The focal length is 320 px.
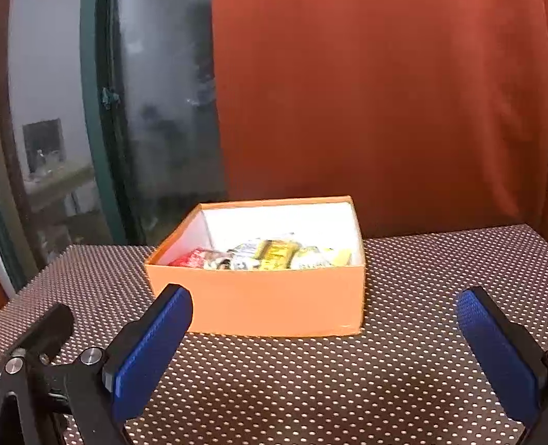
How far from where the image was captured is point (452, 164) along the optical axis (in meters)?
0.539

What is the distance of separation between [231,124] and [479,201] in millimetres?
518

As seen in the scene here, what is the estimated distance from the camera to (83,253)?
0.686 meters

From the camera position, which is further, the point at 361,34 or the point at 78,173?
the point at 78,173

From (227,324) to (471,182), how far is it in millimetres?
517

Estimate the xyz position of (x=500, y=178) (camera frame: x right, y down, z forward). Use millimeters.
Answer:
(459, -83, 534)

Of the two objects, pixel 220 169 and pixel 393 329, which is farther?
pixel 220 169

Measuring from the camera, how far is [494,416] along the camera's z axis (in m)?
0.229

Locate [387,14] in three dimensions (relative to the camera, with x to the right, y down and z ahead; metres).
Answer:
(0.181, -0.350, 0.433)

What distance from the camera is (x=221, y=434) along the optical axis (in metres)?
0.280

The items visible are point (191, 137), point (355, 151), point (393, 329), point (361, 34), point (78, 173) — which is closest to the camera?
point (393, 329)

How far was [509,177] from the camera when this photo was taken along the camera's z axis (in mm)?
532

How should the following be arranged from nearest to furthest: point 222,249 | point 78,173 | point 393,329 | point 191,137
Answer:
point 393,329 < point 222,249 < point 191,137 < point 78,173

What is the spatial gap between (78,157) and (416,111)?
0.963m

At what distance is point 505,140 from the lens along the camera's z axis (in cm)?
49.9

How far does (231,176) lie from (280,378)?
381 millimetres

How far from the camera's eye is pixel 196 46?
0.682m

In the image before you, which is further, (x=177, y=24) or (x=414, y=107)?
(x=177, y=24)

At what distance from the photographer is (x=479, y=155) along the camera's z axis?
1.708ft

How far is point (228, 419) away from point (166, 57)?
770 mm

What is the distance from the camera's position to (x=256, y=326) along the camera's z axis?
0.406 metres

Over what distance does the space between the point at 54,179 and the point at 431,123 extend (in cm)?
117.2

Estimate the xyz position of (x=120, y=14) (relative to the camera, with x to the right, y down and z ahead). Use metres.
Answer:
(-0.439, -0.531, 0.657)
